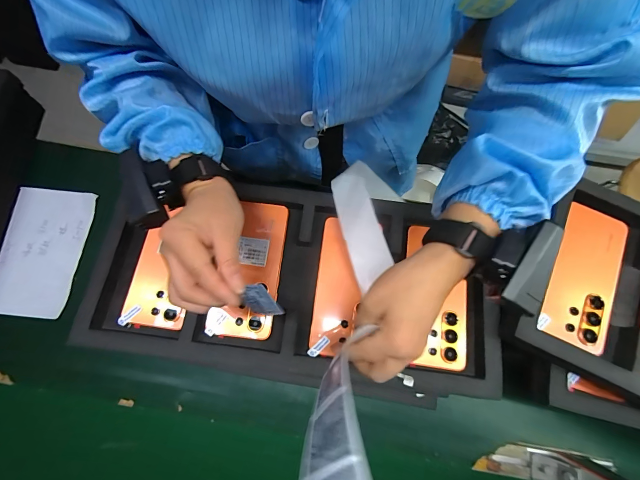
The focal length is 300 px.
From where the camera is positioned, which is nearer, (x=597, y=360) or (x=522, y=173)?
(x=522, y=173)

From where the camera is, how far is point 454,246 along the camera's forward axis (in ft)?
0.778

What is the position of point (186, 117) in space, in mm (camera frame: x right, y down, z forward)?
(-122, -112, 275)

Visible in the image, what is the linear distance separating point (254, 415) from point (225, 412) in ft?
0.137

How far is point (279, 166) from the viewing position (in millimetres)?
445

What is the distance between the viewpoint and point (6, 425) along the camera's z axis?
42.2 centimetres

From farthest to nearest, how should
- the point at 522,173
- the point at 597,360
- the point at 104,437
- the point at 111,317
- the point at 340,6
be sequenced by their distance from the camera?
the point at 104,437, the point at 111,317, the point at 597,360, the point at 522,173, the point at 340,6

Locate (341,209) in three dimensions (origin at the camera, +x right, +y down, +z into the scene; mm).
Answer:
(27, -39, 377)

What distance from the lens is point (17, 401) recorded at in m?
0.425

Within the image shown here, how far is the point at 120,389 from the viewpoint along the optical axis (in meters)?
0.436

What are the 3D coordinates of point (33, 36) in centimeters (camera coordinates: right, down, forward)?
(-131.9, -93.8, 139.0)

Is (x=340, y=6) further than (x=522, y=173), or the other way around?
(x=522, y=173)

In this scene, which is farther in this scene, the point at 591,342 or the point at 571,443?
the point at 571,443

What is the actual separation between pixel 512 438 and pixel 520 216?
38.1 centimetres

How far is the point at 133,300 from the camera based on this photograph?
357mm

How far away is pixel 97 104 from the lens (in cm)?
28.0

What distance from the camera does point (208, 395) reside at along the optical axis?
1.444ft

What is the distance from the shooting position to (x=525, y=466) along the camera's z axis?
0.423 metres

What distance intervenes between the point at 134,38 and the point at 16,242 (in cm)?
43.9

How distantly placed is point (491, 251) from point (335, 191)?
0.213 m

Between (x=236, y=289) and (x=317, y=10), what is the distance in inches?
8.60

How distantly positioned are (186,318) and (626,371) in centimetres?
47.5

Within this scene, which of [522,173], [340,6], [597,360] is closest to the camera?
[340,6]
